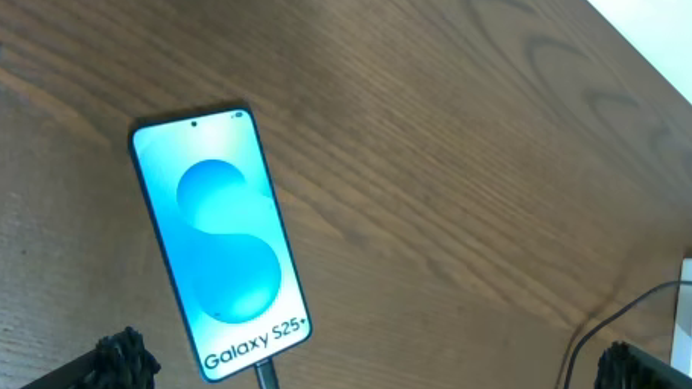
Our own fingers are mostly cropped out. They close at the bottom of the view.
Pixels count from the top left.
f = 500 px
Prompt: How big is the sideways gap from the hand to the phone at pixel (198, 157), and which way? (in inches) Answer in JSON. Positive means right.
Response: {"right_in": -4.1}

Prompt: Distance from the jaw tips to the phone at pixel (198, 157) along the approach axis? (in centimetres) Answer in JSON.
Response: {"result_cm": 20.4}

